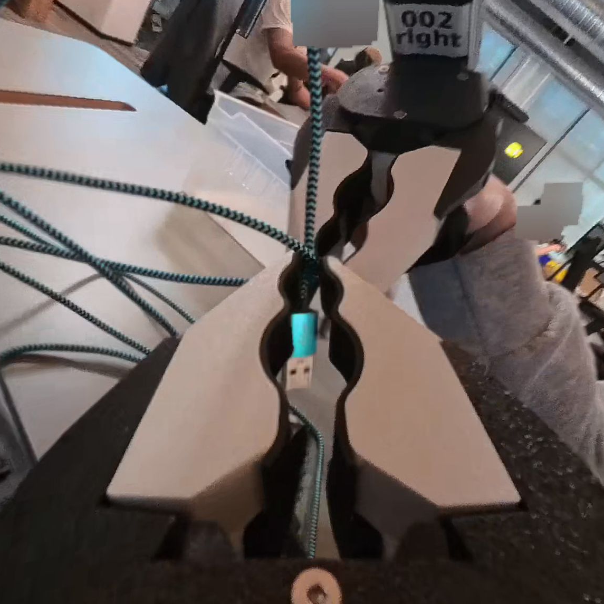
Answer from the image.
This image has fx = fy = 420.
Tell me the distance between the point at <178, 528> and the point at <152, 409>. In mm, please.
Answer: approximately 24 mm
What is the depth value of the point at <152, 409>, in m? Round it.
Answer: approximately 0.08 m
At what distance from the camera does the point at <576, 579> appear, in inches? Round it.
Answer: approximately 2 in
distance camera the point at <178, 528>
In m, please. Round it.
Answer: approximately 0.06 m
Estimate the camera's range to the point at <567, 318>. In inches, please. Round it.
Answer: approximately 11 in
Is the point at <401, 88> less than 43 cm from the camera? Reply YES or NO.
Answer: YES
